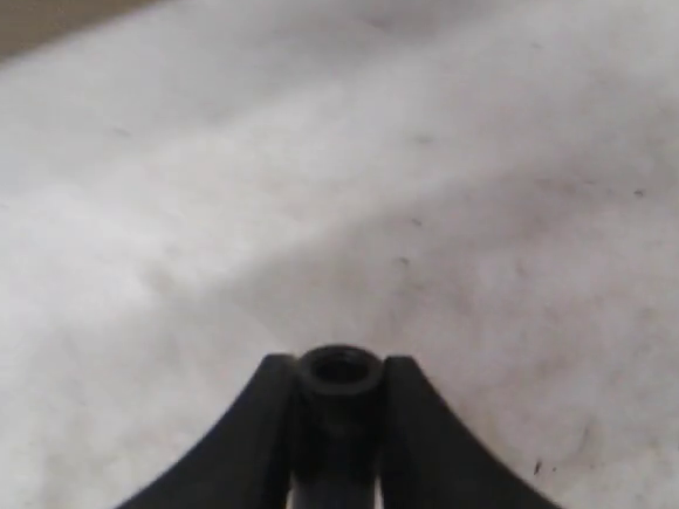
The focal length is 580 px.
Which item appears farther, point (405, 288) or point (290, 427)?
point (405, 288)

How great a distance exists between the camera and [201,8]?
13.7 centimetres

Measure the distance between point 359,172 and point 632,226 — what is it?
69 millimetres

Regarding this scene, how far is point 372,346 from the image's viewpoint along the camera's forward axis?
0.15 m

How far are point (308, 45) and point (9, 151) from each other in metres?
0.08

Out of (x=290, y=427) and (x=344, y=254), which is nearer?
(x=290, y=427)

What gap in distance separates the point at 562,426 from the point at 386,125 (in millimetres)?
90

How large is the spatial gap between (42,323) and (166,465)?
0.05 metres

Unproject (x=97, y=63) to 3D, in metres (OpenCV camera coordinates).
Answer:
(-0.059, -0.047, 0.140)

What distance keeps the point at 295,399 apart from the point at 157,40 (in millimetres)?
93

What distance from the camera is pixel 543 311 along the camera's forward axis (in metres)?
0.15

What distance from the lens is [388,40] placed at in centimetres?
13.8

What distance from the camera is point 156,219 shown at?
0.483ft

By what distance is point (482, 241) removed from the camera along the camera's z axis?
5.78 inches

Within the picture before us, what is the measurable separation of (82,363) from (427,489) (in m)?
0.11

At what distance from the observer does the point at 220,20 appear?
138mm

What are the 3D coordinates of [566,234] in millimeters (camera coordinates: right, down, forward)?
(57, -5, 146)

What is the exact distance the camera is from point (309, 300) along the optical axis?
0.15 metres

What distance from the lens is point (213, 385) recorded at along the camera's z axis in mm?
154

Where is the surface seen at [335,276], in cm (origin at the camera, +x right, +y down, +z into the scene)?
(-0.1, 0.6, 14.9)

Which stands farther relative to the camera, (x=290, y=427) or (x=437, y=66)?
(x=437, y=66)
